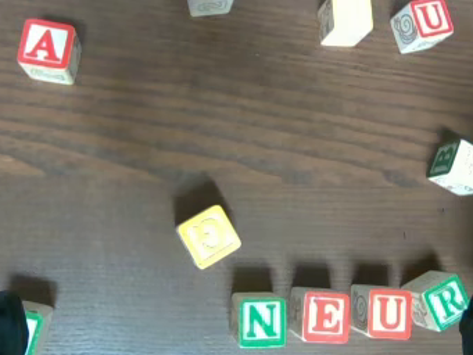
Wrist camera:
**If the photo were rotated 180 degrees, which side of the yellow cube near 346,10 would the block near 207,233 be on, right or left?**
right

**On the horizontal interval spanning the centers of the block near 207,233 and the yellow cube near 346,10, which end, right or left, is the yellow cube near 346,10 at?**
right

